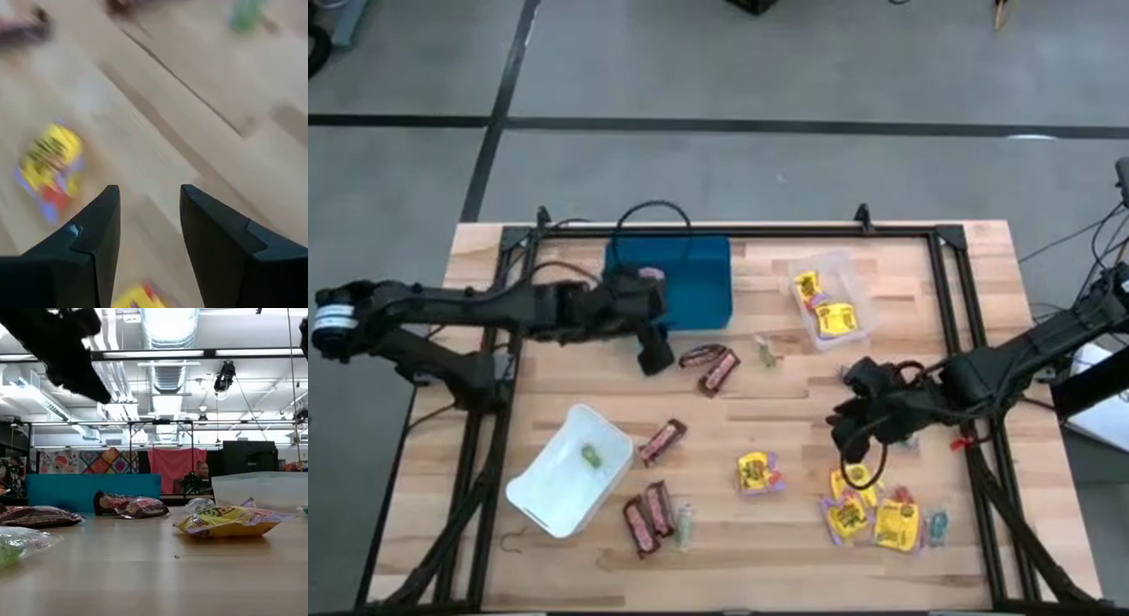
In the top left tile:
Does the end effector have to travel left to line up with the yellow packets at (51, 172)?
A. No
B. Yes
B
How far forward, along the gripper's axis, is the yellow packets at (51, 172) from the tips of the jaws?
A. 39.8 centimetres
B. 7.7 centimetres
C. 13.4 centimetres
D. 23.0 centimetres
C
